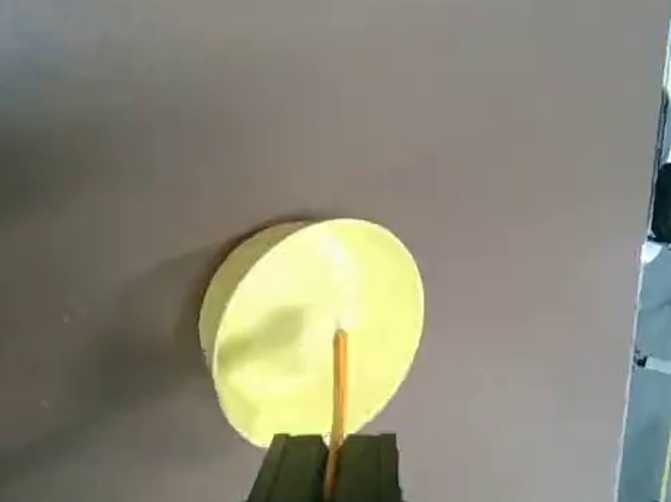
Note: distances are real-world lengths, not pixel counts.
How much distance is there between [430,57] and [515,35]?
73mm

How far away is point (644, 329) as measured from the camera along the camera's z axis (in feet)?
7.390

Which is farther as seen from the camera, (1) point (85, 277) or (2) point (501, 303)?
(2) point (501, 303)

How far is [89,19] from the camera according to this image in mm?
221

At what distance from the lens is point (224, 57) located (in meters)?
0.253

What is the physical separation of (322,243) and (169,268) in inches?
2.97

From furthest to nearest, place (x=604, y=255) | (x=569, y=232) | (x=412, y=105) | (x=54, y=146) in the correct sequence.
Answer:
(x=604, y=255) > (x=569, y=232) > (x=412, y=105) > (x=54, y=146)

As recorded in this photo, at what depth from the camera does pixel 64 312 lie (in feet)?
0.790

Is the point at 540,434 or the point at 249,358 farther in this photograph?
the point at 540,434

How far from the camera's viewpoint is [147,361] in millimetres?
267

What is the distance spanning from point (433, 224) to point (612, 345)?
0.302 meters

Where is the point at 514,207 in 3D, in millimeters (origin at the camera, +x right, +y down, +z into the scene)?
(126, -31, 392)

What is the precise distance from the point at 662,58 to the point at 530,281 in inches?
8.56

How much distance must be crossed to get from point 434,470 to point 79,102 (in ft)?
1.133

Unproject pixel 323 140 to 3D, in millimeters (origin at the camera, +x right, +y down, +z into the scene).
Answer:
(-5, -56, 291)

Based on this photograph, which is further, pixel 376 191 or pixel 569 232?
pixel 569 232

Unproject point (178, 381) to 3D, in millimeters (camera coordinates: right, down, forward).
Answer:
(-77, 65, 278)

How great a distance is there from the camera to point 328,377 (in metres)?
0.311

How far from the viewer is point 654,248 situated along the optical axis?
78.48 inches

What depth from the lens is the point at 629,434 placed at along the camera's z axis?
2.431 metres

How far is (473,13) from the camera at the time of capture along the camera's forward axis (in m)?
0.327

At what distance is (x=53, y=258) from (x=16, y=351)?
1.62 inches

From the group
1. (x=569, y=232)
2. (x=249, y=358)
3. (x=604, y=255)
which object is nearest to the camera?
(x=249, y=358)
